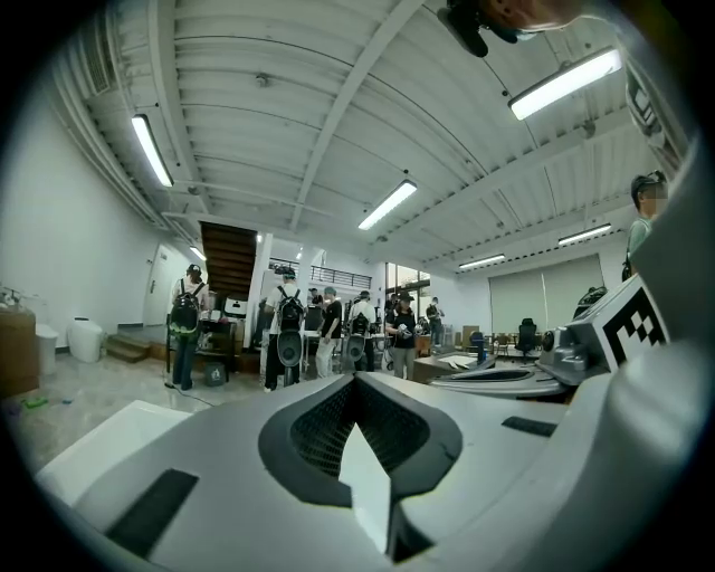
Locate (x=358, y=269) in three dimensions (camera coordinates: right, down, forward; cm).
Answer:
(2.4, -44.3, 550.4)

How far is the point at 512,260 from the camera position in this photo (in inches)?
155.92

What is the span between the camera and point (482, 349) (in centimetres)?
114.5

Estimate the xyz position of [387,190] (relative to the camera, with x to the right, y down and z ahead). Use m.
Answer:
(0.416, -1.302, 2.177)

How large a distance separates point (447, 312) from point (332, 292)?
4.647 m

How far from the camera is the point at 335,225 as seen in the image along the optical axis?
3.184 meters

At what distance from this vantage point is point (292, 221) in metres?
2.785

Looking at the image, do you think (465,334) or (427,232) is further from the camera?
(465,334)

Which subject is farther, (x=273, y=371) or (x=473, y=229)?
(x=473, y=229)

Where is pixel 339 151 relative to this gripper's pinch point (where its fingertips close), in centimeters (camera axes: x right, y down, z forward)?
(-21.0, -151.6, 147.9)

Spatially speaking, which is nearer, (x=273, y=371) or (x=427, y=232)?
(x=273, y=371)

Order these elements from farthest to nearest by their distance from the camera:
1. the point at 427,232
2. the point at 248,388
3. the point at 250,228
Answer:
1. the point at 427,232
2. the point at 250,228
3. the point at 248,388

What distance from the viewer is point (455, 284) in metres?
5.435

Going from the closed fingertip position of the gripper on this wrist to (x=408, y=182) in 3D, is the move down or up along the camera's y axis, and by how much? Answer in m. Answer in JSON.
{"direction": "up", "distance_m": 1.152}

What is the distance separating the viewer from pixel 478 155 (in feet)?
4.516

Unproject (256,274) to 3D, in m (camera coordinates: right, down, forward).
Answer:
(-1.926, -0.173, 2.951)

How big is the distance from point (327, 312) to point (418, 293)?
4.033m

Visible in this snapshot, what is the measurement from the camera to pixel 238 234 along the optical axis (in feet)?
10.200

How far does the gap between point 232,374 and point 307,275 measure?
2.131 m

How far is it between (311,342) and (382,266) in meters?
3.552

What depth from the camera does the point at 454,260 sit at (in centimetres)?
399.2

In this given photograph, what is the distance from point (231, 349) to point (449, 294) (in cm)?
624.7

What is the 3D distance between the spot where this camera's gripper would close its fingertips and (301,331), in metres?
2.889

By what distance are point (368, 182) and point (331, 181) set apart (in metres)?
0.494

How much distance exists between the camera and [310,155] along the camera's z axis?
164.6 centimetres

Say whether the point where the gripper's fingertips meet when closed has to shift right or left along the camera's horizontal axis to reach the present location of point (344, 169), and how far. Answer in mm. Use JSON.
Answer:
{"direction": "left", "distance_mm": 164}

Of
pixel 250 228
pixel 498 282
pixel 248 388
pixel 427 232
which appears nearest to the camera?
pixel 248 388
